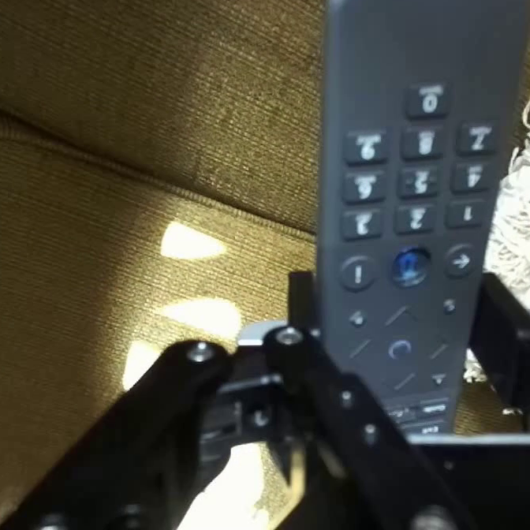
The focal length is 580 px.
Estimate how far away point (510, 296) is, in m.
0.148
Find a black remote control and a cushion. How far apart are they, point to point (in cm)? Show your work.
Black remote control: at (424, 31), depth ≈ 11.7 cm
Cushion: at (147, 57), depth ≈ 37.4 cm
Difference across the image ≈ 14.0 cm
Depth difference = 37.4 - 11.7 = 25.7 cm
Straight-line distance = sqrt(difference across the image^2 + depth difference^2) = sqrt(14.0^2 + 25.7^2) = 29.3 cm
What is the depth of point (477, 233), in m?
0.142
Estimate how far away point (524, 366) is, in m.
0.132
